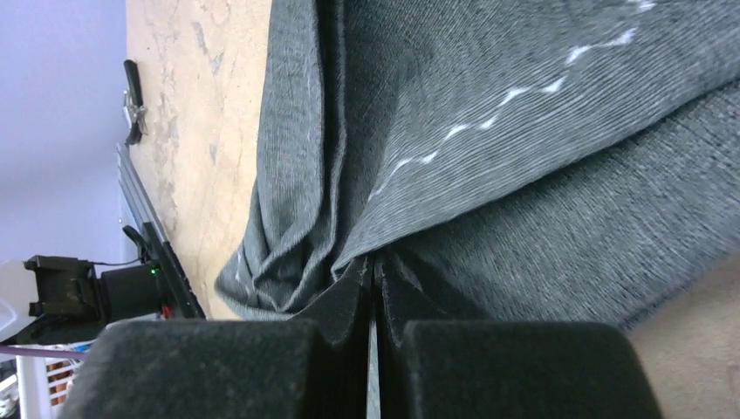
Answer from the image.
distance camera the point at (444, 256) I'd estimate 5.0 inches.
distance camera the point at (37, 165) I'd estimate 22.4 inches.
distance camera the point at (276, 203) I'd estimate 7.0 inches.
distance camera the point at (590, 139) I'd estimate 3.4 inches.
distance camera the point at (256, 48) I'd estimate 9.3 inches.
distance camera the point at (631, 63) I'd estimate 3.2 inches.
